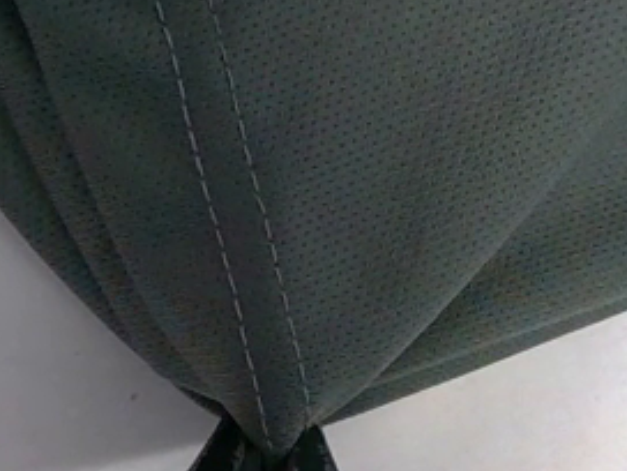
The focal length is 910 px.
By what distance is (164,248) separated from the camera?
4.78 inches

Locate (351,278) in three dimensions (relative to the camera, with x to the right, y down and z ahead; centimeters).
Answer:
(0.6, 0.6, 13.1)

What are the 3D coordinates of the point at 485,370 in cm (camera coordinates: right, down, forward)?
(3.1, 2.5, 16.3)

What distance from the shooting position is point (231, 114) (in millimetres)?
120

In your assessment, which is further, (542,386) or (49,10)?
(542,386)

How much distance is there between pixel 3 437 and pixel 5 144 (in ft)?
0.159

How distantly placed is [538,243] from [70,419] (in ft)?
0.262

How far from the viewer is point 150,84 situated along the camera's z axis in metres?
0.115

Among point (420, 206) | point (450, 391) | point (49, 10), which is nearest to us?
point (49, 10)

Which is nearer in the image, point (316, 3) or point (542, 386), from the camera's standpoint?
point (316, 3)

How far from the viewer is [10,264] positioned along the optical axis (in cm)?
12.5

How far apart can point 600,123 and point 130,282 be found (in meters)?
0.074

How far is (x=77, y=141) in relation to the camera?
0.115m

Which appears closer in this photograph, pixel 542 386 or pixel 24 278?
pixel 24 278

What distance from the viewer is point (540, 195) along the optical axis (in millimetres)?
139

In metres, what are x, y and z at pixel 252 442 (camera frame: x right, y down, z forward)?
(-0.008, 0.028, 0.122)

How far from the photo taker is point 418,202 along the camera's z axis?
130 millimetres

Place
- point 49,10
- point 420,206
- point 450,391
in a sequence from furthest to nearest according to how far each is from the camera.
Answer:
point 450,391
point 420,206
point 49,10

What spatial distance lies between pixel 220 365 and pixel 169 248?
0.061ft

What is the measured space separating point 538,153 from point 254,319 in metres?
0.048

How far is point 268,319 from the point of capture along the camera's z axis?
128 mm

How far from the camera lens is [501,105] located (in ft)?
0.421
